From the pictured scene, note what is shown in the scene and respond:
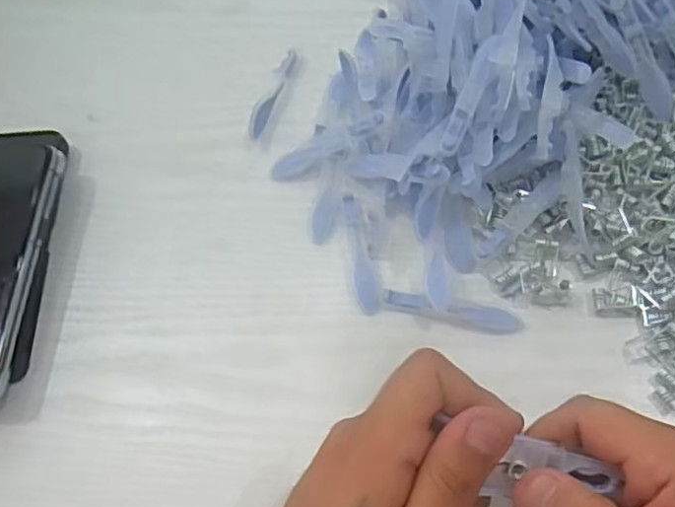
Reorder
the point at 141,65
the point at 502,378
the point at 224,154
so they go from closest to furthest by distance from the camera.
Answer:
the point at 502,378, the point at 224,154, the point at 141,65

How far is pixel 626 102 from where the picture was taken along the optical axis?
0.382 m

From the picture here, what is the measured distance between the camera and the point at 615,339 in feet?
1.050

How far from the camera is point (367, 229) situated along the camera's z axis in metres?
0.375

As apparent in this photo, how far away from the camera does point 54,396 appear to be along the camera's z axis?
361 mm

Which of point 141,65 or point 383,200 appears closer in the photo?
point 383,200

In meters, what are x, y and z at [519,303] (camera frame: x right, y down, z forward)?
(0.103, 0.028, 0.341)

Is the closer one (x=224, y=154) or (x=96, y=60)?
(x=224, y=154)

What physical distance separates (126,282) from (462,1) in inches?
10.16

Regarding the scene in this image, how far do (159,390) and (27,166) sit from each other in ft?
0.553

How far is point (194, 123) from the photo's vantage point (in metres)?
0.447

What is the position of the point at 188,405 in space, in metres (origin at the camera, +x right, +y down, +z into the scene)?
(-0.079, 0.083, 0.345)

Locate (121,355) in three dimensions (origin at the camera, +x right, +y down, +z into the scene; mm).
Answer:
(-118, 59, 366)

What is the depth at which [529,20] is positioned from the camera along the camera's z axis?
373 millimetres

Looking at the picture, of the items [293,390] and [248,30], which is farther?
[248,30]

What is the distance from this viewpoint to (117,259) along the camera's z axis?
0.403 meters

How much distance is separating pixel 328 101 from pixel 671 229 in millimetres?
225

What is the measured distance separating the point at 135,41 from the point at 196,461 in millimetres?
309

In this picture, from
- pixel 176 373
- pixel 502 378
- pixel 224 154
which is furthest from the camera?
pixel 224 154

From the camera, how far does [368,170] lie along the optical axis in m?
0.389

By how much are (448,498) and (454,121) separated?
21.4 centimetres

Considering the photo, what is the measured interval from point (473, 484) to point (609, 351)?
14.3 cm

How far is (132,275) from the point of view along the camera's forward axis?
396 mm
